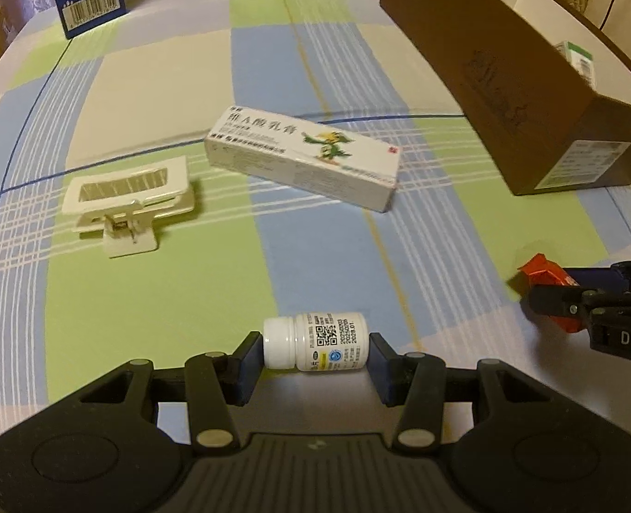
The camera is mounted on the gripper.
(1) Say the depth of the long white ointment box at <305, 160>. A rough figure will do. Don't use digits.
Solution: Eight inches.
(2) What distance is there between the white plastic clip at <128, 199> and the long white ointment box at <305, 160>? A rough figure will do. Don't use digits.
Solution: Four inches.
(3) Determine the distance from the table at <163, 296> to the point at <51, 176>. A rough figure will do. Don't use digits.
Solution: Six inches.
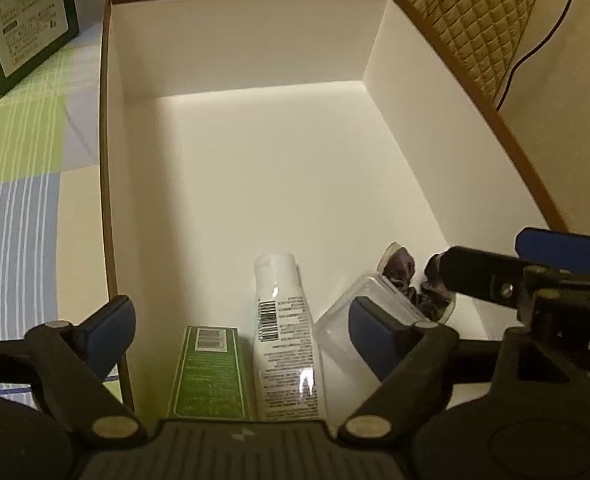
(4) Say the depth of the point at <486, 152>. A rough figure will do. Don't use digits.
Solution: Eleven inches.
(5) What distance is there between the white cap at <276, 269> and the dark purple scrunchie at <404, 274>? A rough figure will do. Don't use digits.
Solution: Three inches.
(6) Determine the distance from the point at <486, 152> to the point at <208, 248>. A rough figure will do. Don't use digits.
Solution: Eight inches.
